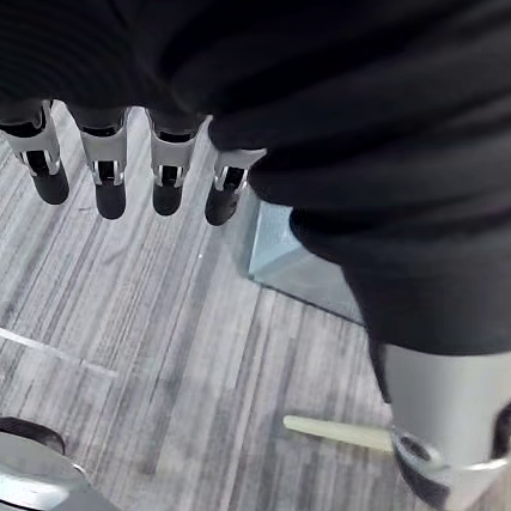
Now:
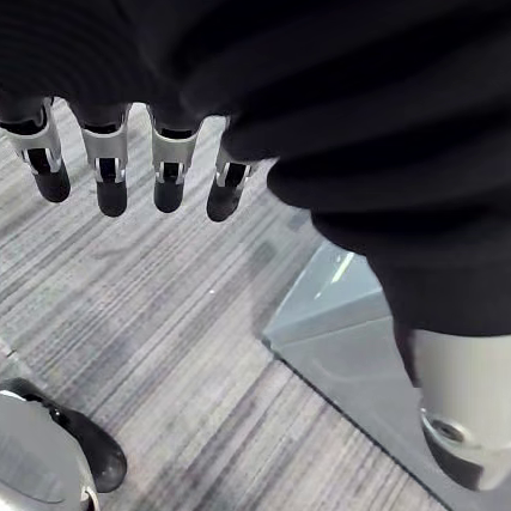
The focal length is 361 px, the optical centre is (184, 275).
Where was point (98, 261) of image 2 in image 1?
[110, 265]
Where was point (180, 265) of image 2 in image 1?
[172, 246]
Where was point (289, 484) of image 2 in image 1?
[299, 367]
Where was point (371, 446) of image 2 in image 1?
[341, 321]
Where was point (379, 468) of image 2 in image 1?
[351, 333]
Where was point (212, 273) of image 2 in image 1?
[197, 244]
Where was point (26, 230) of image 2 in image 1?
[46, 263]
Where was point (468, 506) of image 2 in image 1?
hidden
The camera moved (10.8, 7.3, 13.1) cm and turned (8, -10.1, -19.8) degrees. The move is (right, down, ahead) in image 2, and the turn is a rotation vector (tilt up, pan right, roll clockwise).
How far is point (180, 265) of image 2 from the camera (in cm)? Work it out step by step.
Match in image 1: (172, 246)
Lens distortion: small
With the camera's turn undone = (172, 246) rotated by (-8, 10.1, 19.8) degrees = (237, 304)
Parallax in x = 237 - 180 = 57 px
Pixels from centre = 237 - 184 = 53 px
Depth = (focal length * move right - pixels from centre * move ahead) / parallax = (361 * 10.8 - 53 * 13.1) / 57 = (3898.8 - 694.3) / 57 = 3204.5 / 57 = 56.2 cm
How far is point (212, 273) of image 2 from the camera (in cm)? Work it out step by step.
Match in image 1: (197, 244)
Lens distortion: small
With the camera's turn undone = (197, 244) rotated by (-8, 10.1, 19.8) degrees = (262, 311)
Parallax in x = 262 - 212 = 50 px
Pixels from centre = 262 - 184 = 78 px
Depth = (focal length * move right - pixels from centre * move ahead) / parallax = (361 * 10.8 - 78 * 13.1) / 50 = (3898.8 - 1021.8) / 50 = 2877 / 50 = 57.5 cm
